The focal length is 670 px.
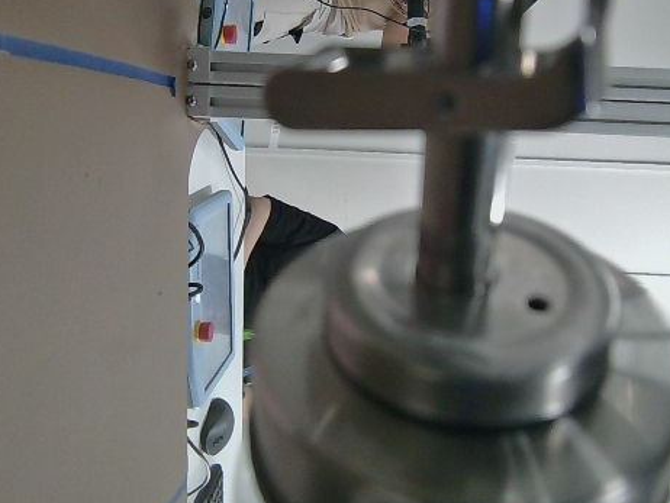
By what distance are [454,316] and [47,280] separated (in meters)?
0.340

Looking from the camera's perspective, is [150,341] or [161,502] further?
[161,502]

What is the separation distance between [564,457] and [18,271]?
0.338 meters

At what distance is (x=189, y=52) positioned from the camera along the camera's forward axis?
617 millimetres

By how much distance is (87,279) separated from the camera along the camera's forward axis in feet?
1.526

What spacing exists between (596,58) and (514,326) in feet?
0.170

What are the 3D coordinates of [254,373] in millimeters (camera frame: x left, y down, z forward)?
(16, 25, 138)

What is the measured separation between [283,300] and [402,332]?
0.112 feet

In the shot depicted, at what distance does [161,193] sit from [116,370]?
6.27 inches

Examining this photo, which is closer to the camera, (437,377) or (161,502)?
(437,377)

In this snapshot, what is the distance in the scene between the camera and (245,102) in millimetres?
621

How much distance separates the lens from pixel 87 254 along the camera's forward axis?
0.462 m

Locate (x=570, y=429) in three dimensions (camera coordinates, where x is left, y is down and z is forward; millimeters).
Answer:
(-43, 33, 124)

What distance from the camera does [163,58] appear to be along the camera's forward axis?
57.5 cm

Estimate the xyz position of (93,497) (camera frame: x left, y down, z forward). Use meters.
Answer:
(0.172, 0.176, 0.497)

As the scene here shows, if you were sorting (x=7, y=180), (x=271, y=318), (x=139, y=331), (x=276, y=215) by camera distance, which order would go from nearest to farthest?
(x=271, y=318), (x=7, y=180), (x=139, y=331), (x=276, y=215)

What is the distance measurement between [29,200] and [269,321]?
0.288m

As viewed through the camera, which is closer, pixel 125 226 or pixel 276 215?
pixel 125 226

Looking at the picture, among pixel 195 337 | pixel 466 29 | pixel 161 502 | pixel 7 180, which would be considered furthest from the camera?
pixel 195 337

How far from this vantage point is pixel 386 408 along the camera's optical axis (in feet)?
0.423

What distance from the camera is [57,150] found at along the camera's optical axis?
0.410 metres

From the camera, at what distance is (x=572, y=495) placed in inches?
4.57

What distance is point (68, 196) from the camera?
0.429m
